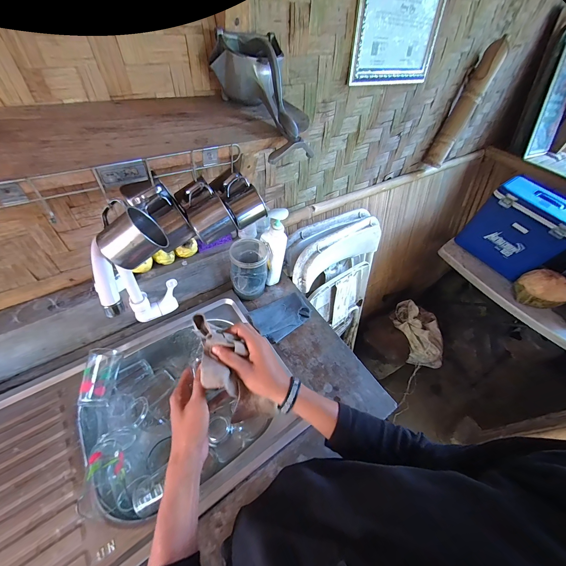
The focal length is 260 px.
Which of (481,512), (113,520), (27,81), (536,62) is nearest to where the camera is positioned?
(481,512)

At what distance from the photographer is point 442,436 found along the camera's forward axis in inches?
53.11

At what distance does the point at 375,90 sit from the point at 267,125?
20.46 inches

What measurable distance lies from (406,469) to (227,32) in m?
0.698

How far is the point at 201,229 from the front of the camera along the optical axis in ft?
1.334

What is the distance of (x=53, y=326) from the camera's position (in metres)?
0.538

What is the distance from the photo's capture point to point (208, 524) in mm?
434

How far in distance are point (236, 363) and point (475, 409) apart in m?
1.638

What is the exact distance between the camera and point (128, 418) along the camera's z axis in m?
0.555

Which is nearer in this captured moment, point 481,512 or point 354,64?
point 481,512

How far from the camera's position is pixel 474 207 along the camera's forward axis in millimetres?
1598

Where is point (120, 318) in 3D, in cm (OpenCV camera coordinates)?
(-39.8, 8.7, 62.7)

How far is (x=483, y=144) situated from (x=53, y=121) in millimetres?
1829

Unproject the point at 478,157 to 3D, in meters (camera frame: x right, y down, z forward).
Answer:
(1.092, -0.703, 1.433)

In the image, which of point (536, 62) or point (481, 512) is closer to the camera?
point (481, 512)

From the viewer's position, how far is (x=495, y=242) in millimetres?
1258

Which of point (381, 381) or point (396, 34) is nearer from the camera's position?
point (396, 34)

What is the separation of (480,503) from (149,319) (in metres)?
0.599

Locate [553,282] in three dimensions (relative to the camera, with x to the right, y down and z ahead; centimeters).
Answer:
(113.1, -0.2, 107.1)

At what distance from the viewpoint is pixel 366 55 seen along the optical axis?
675mm

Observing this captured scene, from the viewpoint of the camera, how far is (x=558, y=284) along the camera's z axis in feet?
3.567

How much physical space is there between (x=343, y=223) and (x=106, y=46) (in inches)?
28.93

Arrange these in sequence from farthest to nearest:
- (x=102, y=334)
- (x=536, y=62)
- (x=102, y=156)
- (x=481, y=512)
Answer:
1. (x=536, y=62)
2. (x=102, y=334)
3. (x=102, y=156)
4. (x=481, y=512)
